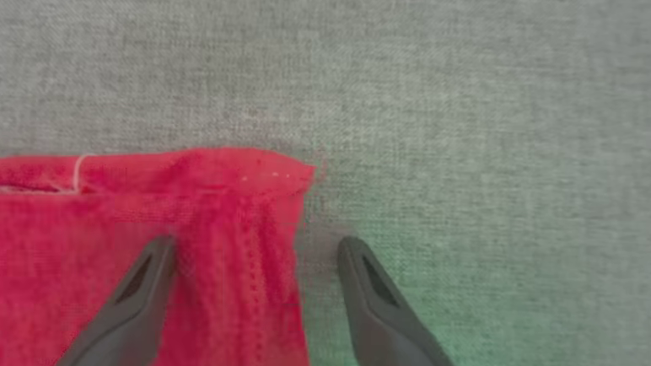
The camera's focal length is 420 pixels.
1. What's the range from the camera to the spot at pixel column 385, row 352?
Maybe 7.8 cm.
2. Who's farther from the camera here, the spot at pixel column 546, row 49 or the spot at pixel column 290, row 215?
I think the spot at pixel column 546, row 49.
3. Tell me how far into the scene the spot at pixel column 89, row 41 sits, measured from the camera.
It's 10.2 cm away.
4. How far is the spot at pixel column 357, row 148 from where the picture was taken?
About 11.3 cm.
5. How much distance separates the camera from the spot at pixel column 238, row 2?
Its depth is about 11.3 cm.
6. Not the pixel distance, the real one: how far is the spot at pixel column 89, row 41 from the spot at pixel column 290, row 215?
About 7.1 cm apart.
